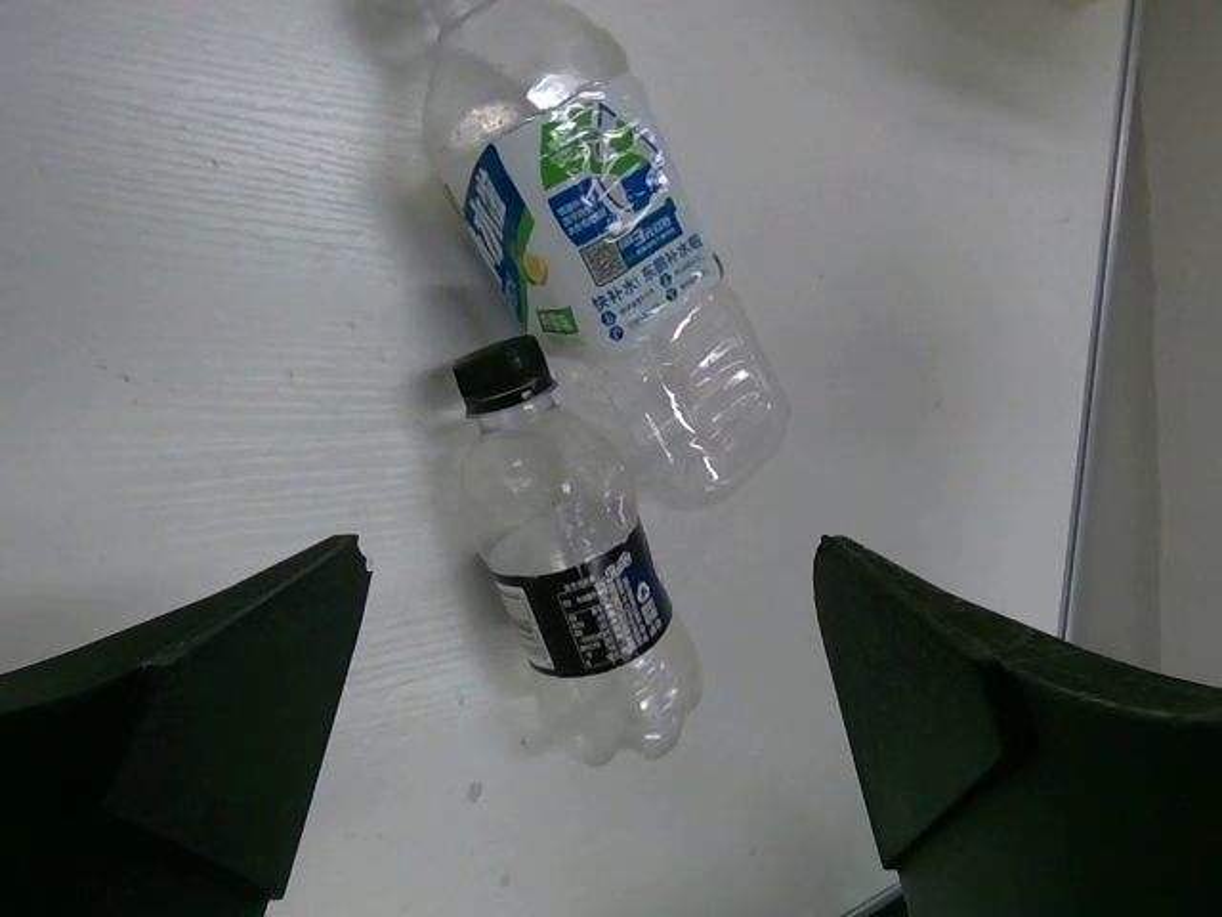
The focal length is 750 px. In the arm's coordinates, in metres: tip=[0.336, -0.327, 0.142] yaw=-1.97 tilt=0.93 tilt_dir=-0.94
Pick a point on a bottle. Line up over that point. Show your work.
Bottle: at (548, 501)
Where the gripper would land: (384, 478)
Error right in the picture ≈ 0.038 m
Error up in the picture ≈ -0.006 m
Picture right, in the arm's axes = (cos(yaw), sin(yaw)) = (cos(-1.97), sin(-1.97)) = (-0.389, -0.921)
Picture up, in the arm's axes = (-sin(yaw), cos(yaw)) = (0.921, -0.389)
Move = error right × picture right + error up × picture up = 0.038 × (-0.389, -0.921) + (-0.006) × (0.921, -0.389) = (-0.020, -0.033) m
New position = tip + move = (0.336, -0.327) + (-0.020, -0.033) = (0.316, -0.360) m
Length of the move = √((-0.020)² + (-0.033)²) = 0.039 m
Already lined up (within 0.02 m)? 0.039 ≥ 0.02, so no
